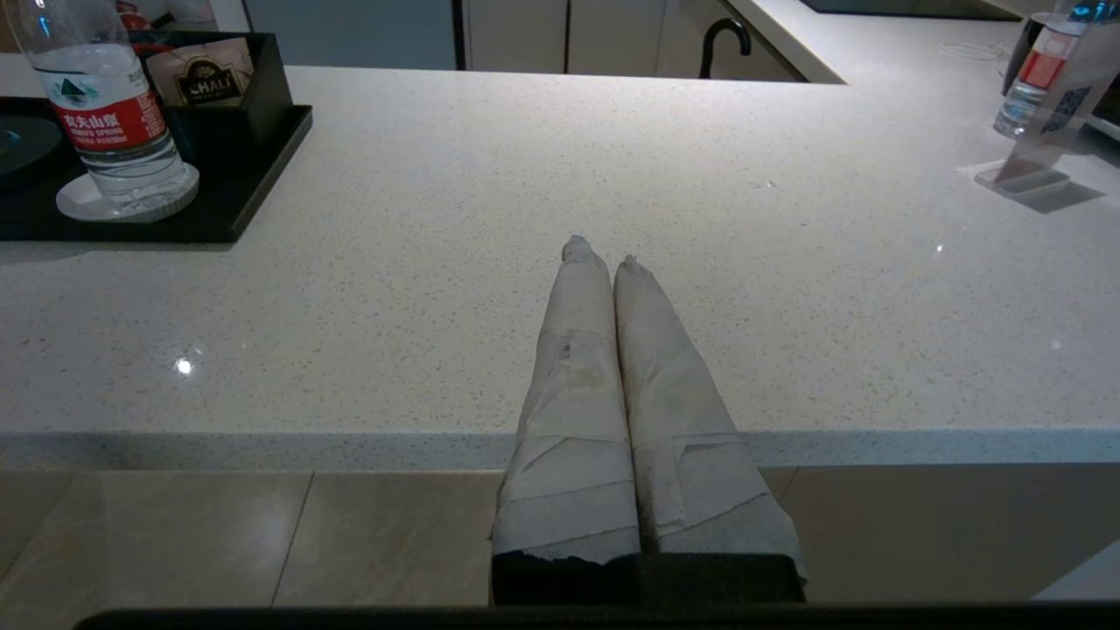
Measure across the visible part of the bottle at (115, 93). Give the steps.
Actual size: about 6.6 cm
Opposite edges: (60, 121), (146, 79)
Size in pixels = sqrt((146 - 60)^2 + (121 - 79)^2) = 96 px
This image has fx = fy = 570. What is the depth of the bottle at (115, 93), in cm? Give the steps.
Depth = focal length * actual size / size in pixels = 570 * 6.6 / 96 = 39.2 cm
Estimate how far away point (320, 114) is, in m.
0.636
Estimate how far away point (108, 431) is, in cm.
31.6
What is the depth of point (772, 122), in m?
0.680
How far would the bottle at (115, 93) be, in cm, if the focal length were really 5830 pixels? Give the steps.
Depth = focal length * actual size / size in pixels = 5830 * 6.6 / 96 = 400.8 cm
